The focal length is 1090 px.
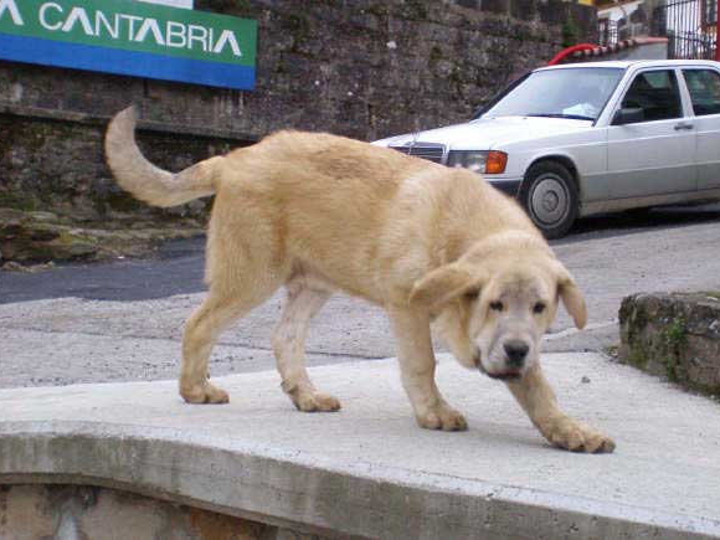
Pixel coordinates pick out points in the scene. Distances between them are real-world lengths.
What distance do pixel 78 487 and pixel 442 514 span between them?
1.63m

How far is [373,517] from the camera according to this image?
3373mm

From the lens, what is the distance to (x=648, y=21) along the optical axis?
70.2 feet

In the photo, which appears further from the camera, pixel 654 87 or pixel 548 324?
pixel 654 87

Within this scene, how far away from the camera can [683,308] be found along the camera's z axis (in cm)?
554

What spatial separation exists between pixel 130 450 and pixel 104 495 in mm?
337

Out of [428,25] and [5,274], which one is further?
[428,25]

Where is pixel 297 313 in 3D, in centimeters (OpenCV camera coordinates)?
(-30, 21, 515)

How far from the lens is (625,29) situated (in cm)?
2140

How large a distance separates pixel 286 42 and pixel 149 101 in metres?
2.30

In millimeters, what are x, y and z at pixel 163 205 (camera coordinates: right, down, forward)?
(-953, -313, 5286)

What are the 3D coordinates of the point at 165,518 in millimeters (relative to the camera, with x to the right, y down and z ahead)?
(-718, 918, 4035)

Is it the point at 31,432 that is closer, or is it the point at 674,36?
the point at 31,432

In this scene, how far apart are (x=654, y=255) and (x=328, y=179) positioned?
583 centimetres

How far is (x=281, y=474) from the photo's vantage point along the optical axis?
3.55 m

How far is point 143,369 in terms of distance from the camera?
6.58 metres

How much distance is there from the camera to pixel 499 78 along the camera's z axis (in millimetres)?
18161

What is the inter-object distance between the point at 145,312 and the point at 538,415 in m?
5.14

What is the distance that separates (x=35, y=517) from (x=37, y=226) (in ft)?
27.5

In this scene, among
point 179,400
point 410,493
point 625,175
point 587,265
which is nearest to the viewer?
point 410,493

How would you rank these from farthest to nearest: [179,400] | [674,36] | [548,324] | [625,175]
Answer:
1. [674,36]
2. [625,175]
3. [179,400]
4. [548,324]

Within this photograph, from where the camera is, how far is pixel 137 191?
16.9 ft

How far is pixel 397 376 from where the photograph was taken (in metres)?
5.86
